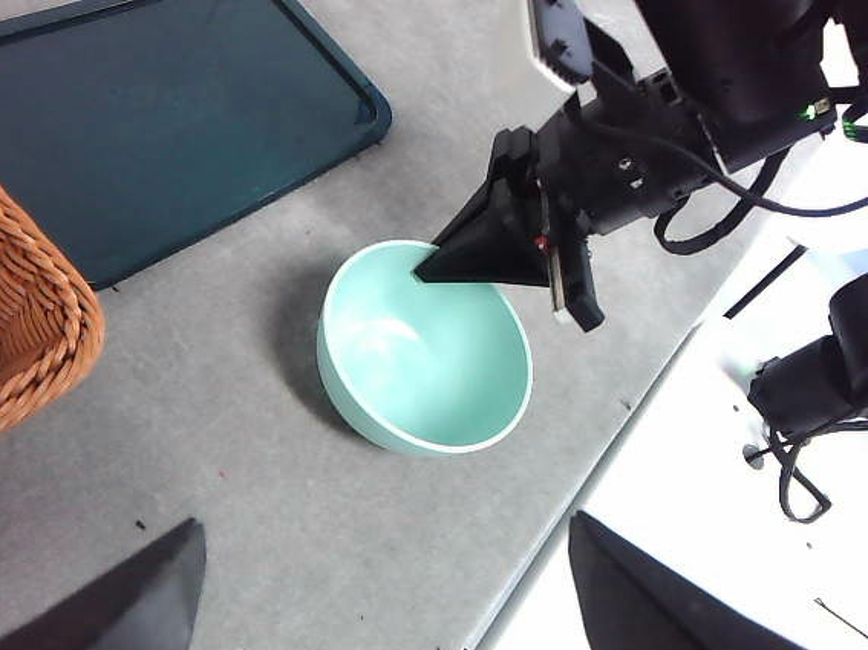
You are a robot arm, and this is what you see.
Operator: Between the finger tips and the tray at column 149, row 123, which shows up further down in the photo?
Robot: the finger tips
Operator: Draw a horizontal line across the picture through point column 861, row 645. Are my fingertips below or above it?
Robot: above
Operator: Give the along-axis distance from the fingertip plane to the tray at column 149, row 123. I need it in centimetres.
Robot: 32.6 centimetres
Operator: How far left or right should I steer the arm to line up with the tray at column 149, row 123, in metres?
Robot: 0.141 metres to the left
